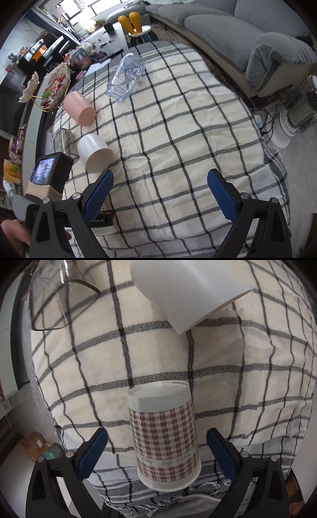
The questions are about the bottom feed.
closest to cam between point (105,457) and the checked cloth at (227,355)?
the checked cloth at (227,355)
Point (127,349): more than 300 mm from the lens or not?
no
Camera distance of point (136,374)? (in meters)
about 0.129 m
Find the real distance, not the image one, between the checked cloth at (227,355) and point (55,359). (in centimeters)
about 22.4 cm
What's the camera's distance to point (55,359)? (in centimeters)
about 12.4 cm
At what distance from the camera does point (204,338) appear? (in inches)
about 4.2 in
